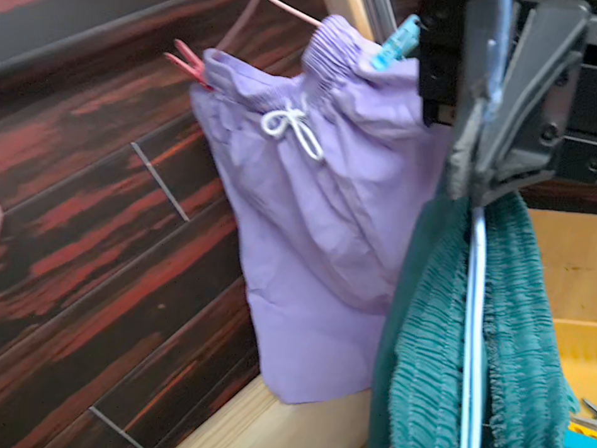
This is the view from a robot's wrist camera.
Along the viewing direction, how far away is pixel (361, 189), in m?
I'd estimate 0.421 m.
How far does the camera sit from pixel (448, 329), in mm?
About 166 mm from the camera.
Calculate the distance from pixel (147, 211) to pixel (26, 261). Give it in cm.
The distance is about 13.0 cm.
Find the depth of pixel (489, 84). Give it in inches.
Roughly 5.4 in from the viewpoint.
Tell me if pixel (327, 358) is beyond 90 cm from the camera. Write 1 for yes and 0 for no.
0
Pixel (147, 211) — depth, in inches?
Its depth is about 25.2 in.
